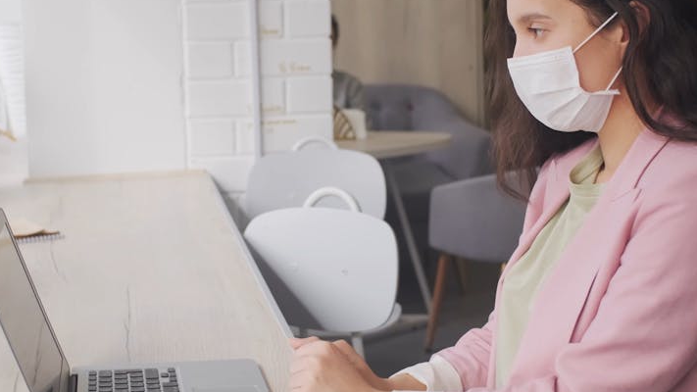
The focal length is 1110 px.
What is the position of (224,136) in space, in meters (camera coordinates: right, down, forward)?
(-0.34, -0.16, 3.04)

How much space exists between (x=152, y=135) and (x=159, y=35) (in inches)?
10.8

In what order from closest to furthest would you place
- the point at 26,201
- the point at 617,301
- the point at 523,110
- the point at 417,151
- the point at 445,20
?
the point at 617,301 → the point at 523,110 → the point at 26,201 → the point at 417,151 → the point at 445,20

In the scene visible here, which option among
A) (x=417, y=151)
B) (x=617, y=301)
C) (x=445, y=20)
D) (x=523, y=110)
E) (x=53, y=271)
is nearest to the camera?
(x=617, y=301)

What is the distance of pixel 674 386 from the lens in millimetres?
1198

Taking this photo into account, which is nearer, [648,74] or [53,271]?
[648,74]

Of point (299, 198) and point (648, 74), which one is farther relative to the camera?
point (299, 198)

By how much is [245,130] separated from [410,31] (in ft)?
10.2

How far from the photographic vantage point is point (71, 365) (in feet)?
4.54

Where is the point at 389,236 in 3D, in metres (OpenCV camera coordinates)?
(0.08, 0.08, 2.07)

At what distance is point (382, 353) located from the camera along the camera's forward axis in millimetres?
3905

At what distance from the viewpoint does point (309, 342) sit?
1.38 metres

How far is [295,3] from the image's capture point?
3.01 meters

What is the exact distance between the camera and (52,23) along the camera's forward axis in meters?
2.94

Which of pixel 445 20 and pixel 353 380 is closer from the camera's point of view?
pixel 353 380

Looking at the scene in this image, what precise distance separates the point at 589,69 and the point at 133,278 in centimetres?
90

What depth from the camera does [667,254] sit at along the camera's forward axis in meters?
1.14

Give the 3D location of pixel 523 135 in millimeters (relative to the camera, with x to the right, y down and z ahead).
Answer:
(247, -85, 1565)

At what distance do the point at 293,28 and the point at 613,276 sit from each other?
76.2 inches

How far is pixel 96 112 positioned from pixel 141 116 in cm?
12

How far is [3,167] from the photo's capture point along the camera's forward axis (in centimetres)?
340

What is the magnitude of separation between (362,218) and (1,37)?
263 cm

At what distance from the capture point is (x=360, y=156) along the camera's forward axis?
9.29ft
